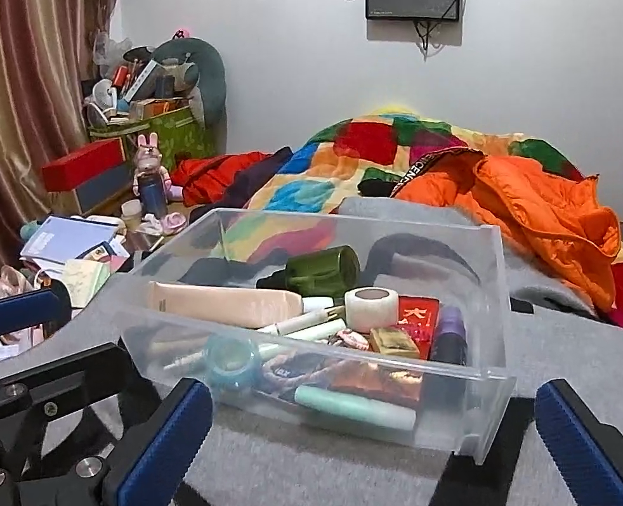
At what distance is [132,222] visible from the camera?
1.131 m

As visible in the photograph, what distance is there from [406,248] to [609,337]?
19.9cm

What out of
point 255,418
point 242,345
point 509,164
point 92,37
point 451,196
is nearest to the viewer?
point 242,345

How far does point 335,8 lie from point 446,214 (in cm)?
150.0

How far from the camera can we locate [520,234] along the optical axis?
0.466m

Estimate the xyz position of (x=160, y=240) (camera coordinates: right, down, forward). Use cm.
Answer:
(-43.2, -4.0, 105.9)

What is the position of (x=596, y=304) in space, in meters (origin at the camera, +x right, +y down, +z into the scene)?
(0.387, 0.068, 0.432)

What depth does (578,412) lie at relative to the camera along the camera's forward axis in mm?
76

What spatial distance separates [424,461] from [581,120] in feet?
5.859

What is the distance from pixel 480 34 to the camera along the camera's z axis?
1.379 metres

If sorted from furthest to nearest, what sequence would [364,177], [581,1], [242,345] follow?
[581,1] > [364,177] > [242,345]

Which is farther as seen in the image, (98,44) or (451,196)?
(98,44)

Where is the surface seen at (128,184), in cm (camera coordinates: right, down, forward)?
(-67.8, -25.3, 131.9)

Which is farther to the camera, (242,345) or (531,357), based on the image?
(531,357)

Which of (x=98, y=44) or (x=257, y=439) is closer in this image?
(x=257, y=439)

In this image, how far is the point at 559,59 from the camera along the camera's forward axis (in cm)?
128.4

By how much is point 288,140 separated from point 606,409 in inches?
76.14

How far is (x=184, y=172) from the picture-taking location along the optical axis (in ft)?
4.451

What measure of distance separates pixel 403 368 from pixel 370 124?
2.835 ft

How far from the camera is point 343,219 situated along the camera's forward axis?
0.321m

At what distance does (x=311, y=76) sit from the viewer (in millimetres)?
1754

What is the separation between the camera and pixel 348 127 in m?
0.949

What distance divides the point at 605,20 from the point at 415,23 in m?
0.858
